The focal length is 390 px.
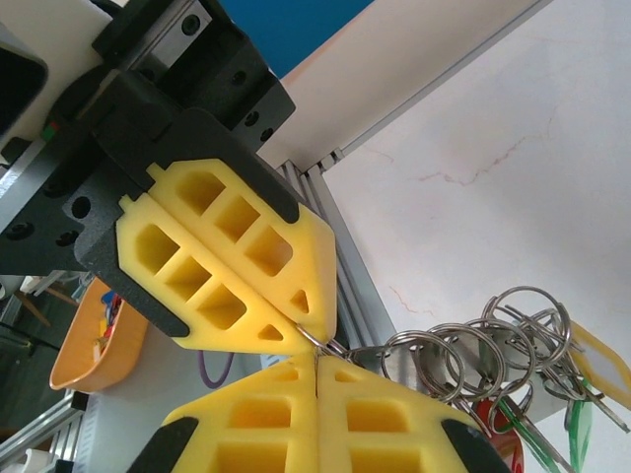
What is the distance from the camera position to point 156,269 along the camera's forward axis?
0.337 feet

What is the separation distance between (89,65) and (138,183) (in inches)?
1.59

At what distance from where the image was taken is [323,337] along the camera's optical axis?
10.4 cm

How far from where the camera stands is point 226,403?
0.068 meters

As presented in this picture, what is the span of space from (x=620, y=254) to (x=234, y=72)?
1.133 ft

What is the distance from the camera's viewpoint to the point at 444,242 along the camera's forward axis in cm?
42.5

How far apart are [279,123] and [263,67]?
0.026 meters

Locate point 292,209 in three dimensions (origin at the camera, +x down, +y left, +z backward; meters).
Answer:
(-0.007, 0.005, -0.098)

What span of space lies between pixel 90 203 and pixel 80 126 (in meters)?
0.020

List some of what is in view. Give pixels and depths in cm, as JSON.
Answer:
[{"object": "orange bowl", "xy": [91, 338], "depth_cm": 72.4}]

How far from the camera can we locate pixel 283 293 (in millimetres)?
101

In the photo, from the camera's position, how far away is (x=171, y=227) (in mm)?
98

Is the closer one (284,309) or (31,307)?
(284,309)

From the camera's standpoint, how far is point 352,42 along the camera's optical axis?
618 millimetres

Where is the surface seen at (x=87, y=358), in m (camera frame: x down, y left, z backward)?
(0.222, 0.413, -0.701)

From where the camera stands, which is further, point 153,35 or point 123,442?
point 123,442

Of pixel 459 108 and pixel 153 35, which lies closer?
pixel 153 35

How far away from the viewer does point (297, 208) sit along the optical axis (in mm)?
98
